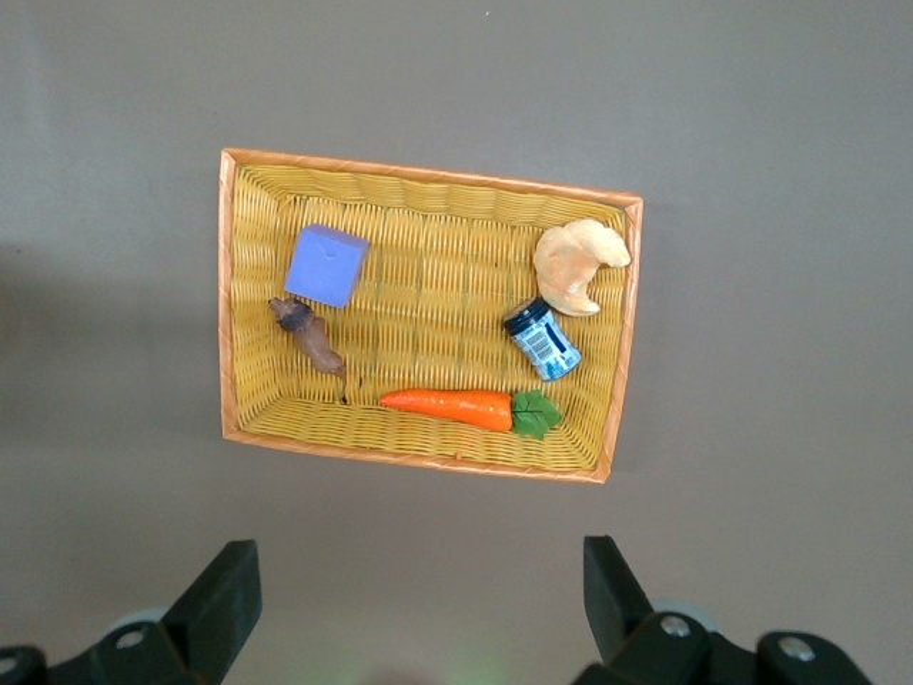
**Question:** The purple cube at [328, 257] is smaller than the yellow tray at [448, 264] in real life: false or true?
**Answer:** True.

**Question:** Would you advise leaving a bigger empty area for the yellow tray at [448, 264] than for the purple cube at [328, 257] on a desk?
**Answer:** Yes.

**Question:** Suppose the camera were aimed squarely at the purple cube at [328, 257]. Which way, left or right, should it pan to center the carrot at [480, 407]?
**Answer:** Right.

**Question:** Rotate the picture 90 degrees clockwise. Does the carrot end up above or below the purple cube at [328, 257]?
**Answer:** Below.

